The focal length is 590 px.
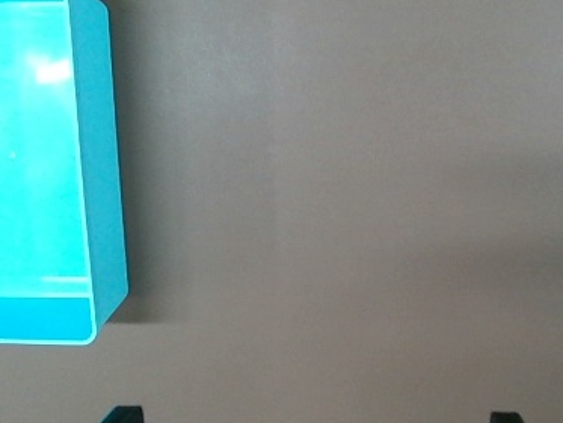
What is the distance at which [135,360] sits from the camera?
66.6cm

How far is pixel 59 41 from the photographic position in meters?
0.615

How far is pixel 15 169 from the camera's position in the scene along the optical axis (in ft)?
2.118

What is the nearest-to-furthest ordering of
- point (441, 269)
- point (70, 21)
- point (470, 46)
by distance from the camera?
point (70, 21) < point (470, 46) < point (441, 269)

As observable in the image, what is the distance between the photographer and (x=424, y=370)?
24.53 inches

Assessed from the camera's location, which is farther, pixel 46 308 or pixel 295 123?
pixel 46 308

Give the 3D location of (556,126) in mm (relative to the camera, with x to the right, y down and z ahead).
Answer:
(275, -86, 558)

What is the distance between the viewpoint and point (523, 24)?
546 millimetres

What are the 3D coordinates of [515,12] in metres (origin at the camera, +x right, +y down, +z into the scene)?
(0.226, -0.193, 0.545)

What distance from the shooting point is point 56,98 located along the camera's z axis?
62.6 centimetres

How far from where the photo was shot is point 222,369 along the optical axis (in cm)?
65.4

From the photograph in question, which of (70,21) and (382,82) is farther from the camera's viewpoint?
(382,82)

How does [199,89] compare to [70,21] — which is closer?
[70,21]

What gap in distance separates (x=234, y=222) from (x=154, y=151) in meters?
0.108

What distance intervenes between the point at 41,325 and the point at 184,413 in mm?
186

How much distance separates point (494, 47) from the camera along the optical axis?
55.4cm

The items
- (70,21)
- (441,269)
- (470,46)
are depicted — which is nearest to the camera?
(70,21)

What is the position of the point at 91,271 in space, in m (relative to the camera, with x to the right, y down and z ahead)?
(-0.172, 0.055, 0.559)

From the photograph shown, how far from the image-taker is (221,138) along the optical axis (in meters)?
0.608

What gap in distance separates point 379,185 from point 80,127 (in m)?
0.284

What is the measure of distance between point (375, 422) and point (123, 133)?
1.350 ft

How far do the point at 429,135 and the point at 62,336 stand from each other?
399 millimetres

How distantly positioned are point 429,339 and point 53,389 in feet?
1.390
